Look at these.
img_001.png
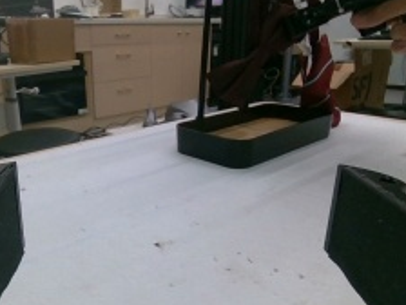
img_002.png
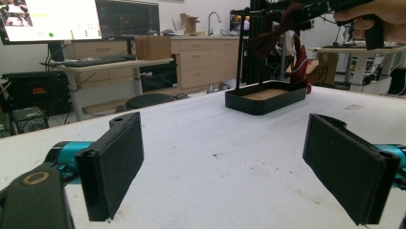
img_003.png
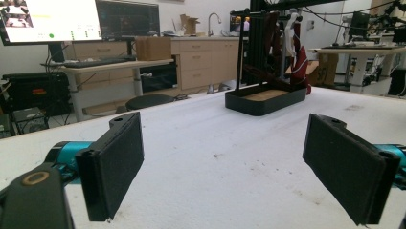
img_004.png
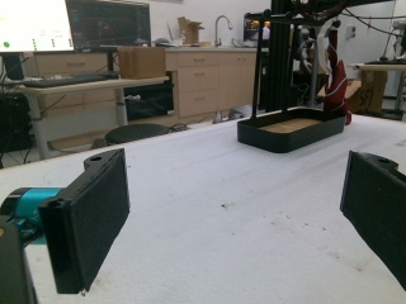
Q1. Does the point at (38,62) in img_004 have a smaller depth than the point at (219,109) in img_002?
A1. No

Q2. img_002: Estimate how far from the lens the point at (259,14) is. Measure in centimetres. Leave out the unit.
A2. 41.5

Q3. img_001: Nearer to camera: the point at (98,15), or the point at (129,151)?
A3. point at (129,151)

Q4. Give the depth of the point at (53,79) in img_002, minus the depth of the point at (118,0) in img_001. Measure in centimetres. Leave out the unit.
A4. -88.8

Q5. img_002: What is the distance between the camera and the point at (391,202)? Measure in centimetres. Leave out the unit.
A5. 18.1

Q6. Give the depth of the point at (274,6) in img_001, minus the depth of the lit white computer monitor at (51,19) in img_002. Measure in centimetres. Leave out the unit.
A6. -87.4

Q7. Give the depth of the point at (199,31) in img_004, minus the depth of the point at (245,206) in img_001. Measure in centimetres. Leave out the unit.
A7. 283.5

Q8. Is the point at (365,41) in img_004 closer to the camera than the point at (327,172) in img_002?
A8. No

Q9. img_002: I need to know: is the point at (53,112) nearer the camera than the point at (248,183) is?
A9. No

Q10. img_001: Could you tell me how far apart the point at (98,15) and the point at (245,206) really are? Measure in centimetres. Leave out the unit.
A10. 295.3

